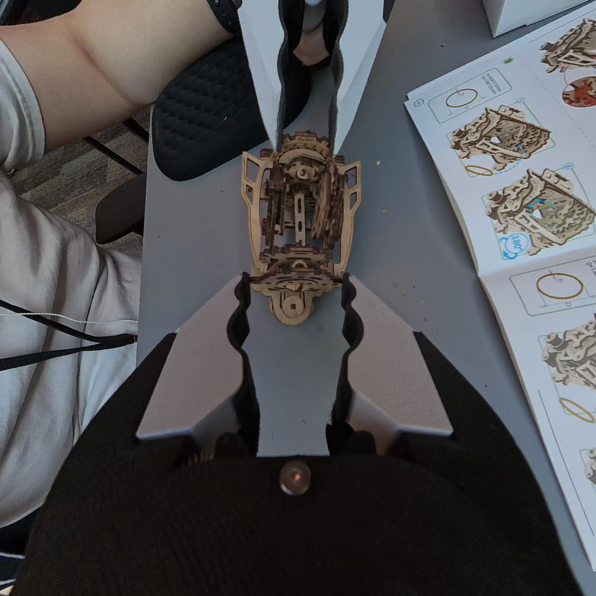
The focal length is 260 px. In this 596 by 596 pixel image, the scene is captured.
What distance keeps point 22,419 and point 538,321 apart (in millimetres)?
418

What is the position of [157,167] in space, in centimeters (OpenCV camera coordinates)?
(-16.5, -15.3, 30.4)

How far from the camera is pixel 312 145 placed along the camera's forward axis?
151mm

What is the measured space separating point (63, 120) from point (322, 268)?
14.75 inches

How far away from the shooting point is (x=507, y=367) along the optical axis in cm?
15.0

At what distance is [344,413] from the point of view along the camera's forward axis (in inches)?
3.00

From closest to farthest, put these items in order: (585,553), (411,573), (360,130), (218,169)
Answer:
(411,573) → (585,553) → (360,130) → (218,169)

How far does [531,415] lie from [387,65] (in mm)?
273

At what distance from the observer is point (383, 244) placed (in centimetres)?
19.0

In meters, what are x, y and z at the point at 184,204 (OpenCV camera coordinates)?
(-0.121, -0.100, 0.277)

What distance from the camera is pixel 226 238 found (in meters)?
0.247

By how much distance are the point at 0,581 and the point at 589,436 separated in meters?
0.676

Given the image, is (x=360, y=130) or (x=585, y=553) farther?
(x=360, y=130)

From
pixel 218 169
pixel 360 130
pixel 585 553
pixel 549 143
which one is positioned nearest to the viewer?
pixel 585 553

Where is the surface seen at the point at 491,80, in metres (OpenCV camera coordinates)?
(0.132, -0.149, 0.175)

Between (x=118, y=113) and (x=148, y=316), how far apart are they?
0.273m

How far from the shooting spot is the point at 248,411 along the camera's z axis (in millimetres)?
76

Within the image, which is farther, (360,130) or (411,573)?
(360,130)

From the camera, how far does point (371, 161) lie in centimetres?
20.4

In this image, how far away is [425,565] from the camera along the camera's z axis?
4.0 cm

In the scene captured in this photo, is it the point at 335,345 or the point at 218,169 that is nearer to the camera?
the point at 335,345

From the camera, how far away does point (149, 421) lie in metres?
0.064

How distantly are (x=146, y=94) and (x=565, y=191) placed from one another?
16.43 inches
